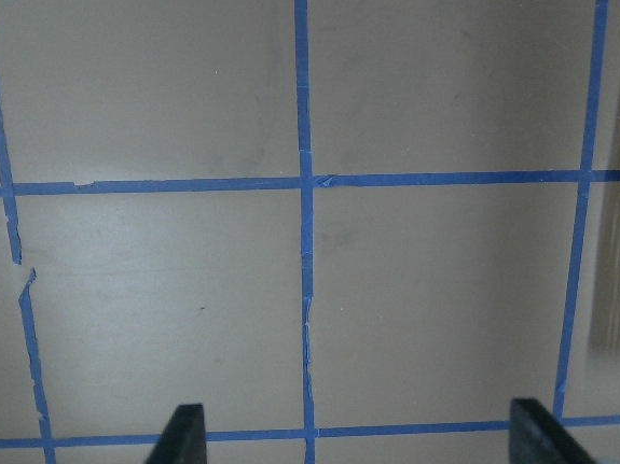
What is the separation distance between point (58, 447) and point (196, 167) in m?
0.297

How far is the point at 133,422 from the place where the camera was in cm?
46.3

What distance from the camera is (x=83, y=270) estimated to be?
427 millimetres

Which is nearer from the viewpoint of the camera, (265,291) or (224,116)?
(224,116)

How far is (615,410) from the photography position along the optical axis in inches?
18.86

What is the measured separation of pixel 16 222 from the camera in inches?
16.32

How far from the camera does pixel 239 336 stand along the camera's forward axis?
446 mm

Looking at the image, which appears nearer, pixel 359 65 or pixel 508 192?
pixel 359 65

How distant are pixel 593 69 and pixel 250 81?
0.901ft

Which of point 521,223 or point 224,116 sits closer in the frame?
point 224,116

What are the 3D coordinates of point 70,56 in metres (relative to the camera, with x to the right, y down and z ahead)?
(-0.183, -0.134, 0.384)

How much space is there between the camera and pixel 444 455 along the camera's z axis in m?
0.485

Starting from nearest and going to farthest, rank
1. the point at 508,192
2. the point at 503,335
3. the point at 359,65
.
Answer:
1. the point at 359,65
2. the point at 508,192
3. the point at 503,335

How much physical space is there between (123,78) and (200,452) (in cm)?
32.7

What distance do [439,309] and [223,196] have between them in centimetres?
21.4

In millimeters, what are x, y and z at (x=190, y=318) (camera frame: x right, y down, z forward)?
(-105, 76, 440)

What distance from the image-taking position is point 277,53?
0.388 m

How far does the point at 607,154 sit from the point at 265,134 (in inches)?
11.26

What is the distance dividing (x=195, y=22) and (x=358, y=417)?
37.1 cm

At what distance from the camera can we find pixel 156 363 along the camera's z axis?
45.0 centimetres

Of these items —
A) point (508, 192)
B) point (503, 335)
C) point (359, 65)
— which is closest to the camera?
point (359, 65)

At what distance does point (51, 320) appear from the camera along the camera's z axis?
1.432 feet

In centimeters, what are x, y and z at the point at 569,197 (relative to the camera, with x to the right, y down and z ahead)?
(22.2, -2.9, 42.4)
